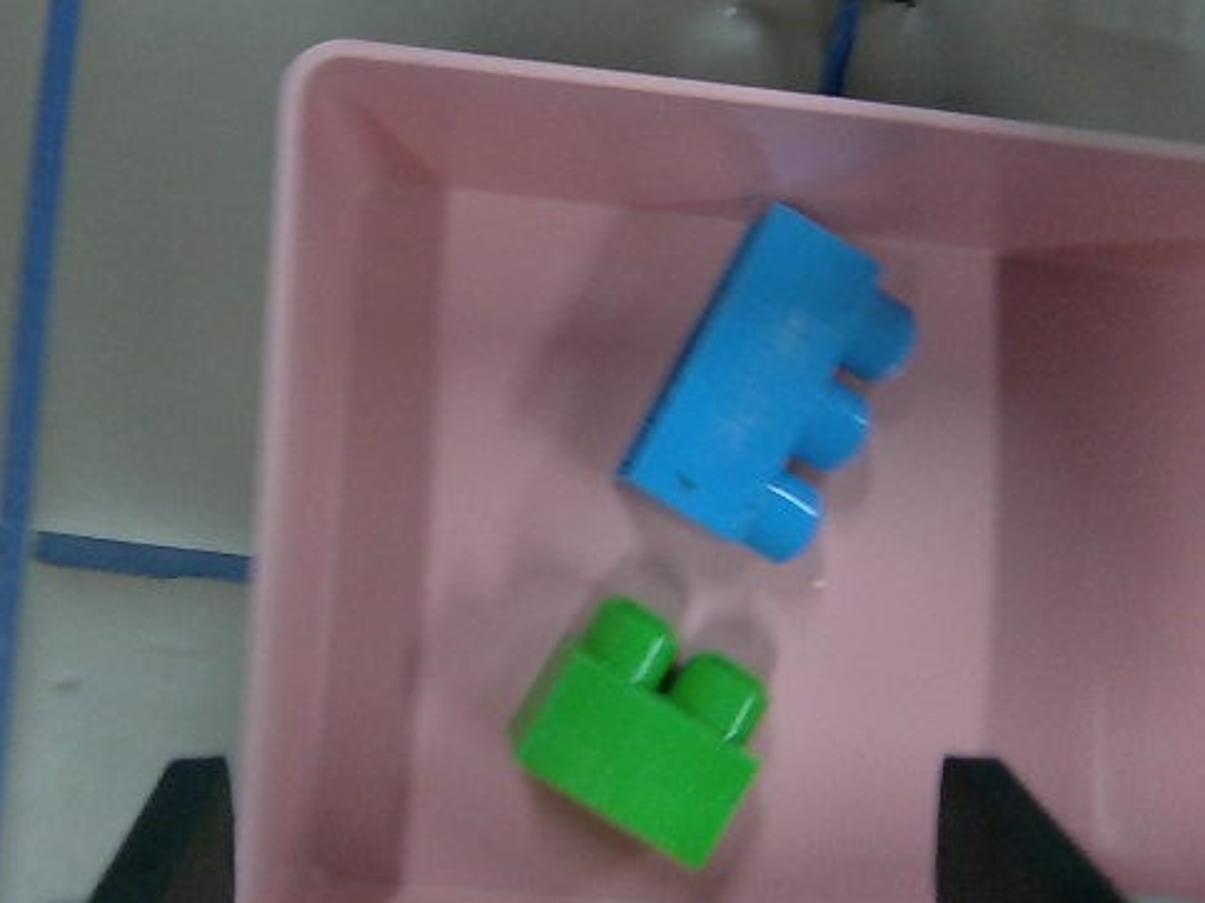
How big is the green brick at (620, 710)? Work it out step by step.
Real size ~ 7.1 cm
Edges: (547, 667), (746, 786)
Size in pixels = sqrt((746 - 547)**2 + (786 - 667)**2) = 232 px
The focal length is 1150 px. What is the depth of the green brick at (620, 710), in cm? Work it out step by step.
Depth = focal length * real size / size in pixels = 1150 * 7.1 / 232 = 35.2 cm
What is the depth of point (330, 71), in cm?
27.6
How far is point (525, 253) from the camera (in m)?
0.39
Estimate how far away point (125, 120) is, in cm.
38.6
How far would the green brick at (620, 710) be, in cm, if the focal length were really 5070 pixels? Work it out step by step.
Depth = focal length * real size / size in pixels = 5070 * 7.1 / 232 = 155.2 cm
